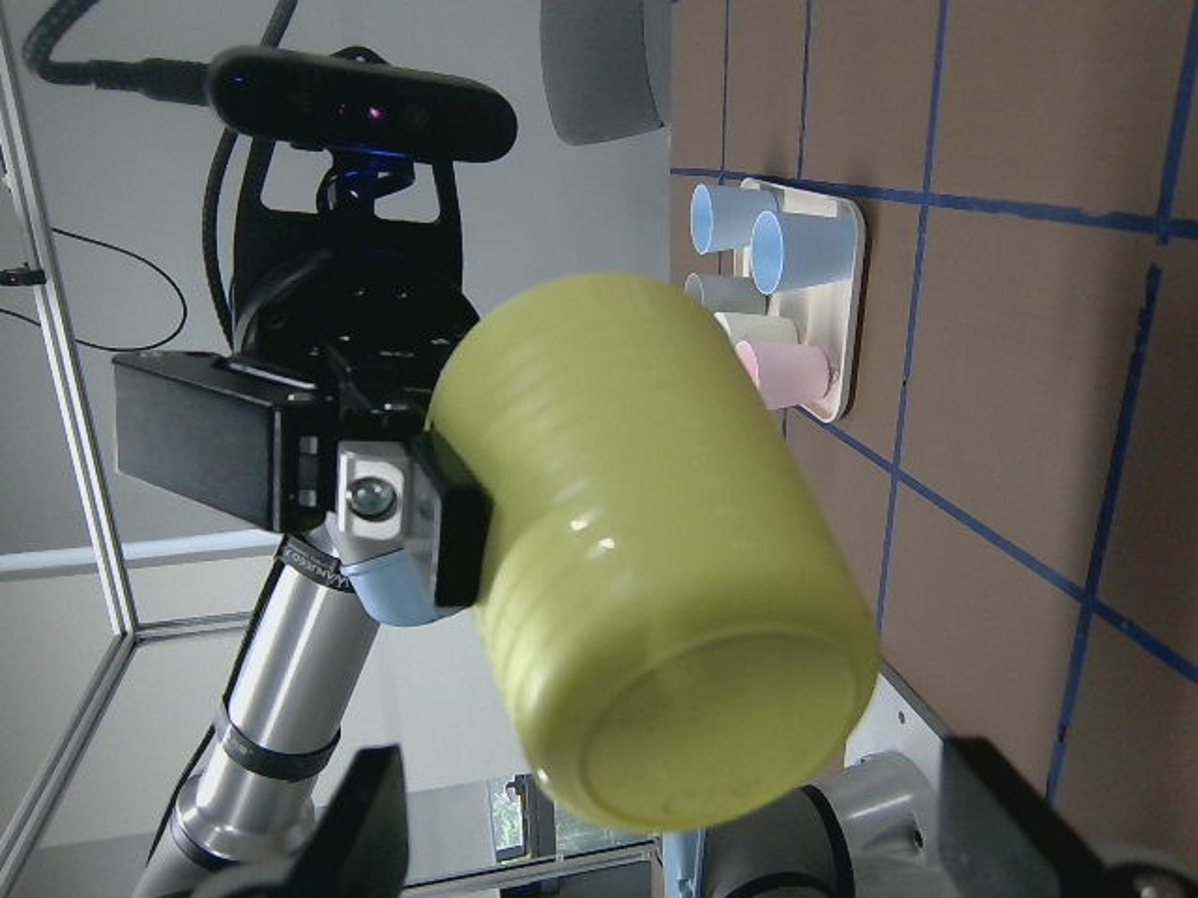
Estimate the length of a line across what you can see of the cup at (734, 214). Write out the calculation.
Physical size ≈ 6.5 cm
Edges: (734, 188), (734, 247)
Size in the image = 247 − 188 = 59 px
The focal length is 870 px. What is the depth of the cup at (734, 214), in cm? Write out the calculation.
Distance = focal length × physical size ÷ size in the image = 870 × 6.5 ÷ 59 = 95.8 cm
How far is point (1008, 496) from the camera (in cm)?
63.9
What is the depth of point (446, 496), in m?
0.14
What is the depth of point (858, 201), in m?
0.81
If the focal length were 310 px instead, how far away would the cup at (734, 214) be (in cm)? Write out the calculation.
Distance = focal length × physical size ÷ size in the image = 310 × 6.5 ÷ 59 = 34.2 cm
